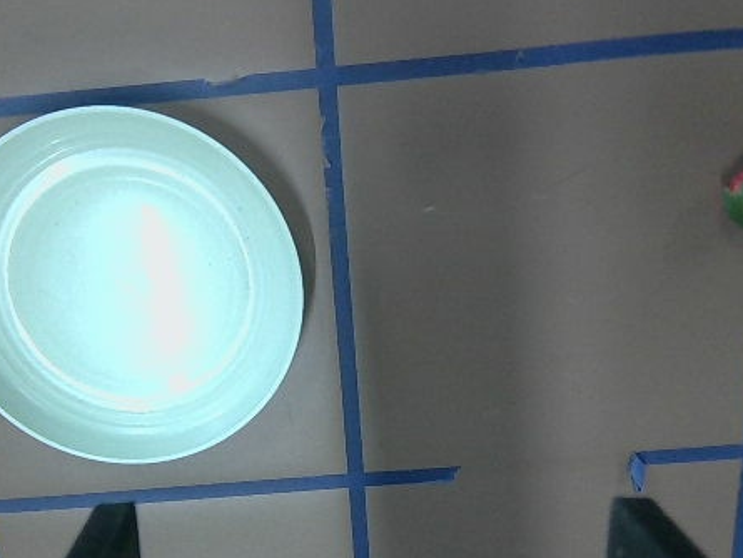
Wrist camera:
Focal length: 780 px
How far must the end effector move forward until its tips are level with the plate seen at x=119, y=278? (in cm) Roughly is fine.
Roughly 28 cm
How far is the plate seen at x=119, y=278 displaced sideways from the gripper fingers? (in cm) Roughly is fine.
Left 13 cm
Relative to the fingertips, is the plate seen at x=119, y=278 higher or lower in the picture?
Higher
